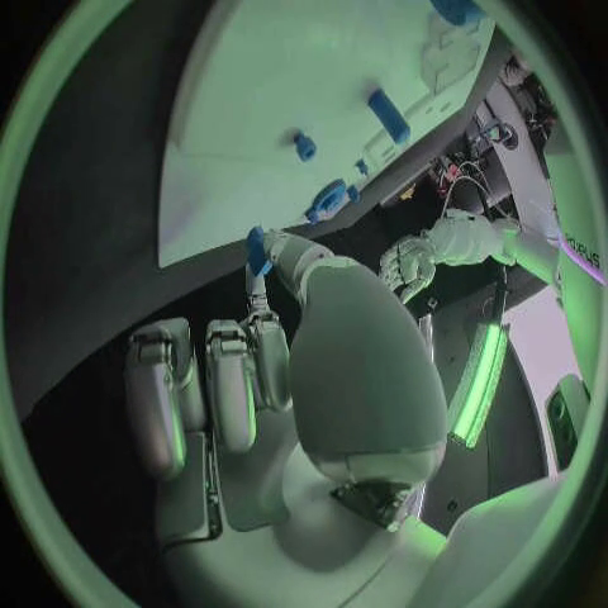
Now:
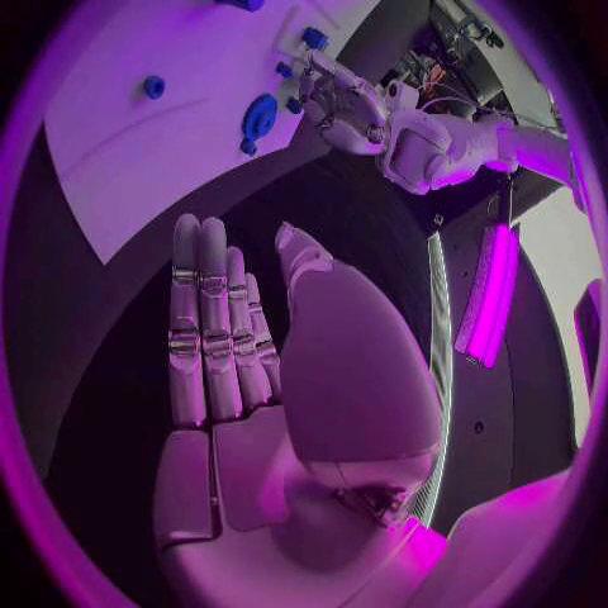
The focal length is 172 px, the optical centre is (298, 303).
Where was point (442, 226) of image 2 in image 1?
[435, 310]
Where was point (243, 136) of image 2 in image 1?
[312, 204]
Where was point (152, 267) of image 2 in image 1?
[191, 286]
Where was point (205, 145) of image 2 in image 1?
[287, 202]
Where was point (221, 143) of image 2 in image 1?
[296, 204]
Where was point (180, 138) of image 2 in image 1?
[278, 189]
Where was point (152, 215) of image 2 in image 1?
[220, 243]
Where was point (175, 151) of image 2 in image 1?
[268, 198]
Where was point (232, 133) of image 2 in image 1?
[307, 200]
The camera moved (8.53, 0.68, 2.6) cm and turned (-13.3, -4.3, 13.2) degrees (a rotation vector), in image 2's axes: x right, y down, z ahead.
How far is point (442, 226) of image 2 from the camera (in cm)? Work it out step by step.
Match in image 1: (435, 310)
Lens distortion: too large to triangulate
Depth by eye ≈ 189.1 cm
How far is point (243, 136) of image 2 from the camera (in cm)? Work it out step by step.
Match in image 1: (312, 204)
Lens distortion: too large to triangulate
Depth by eye ≈ 20.5 cm
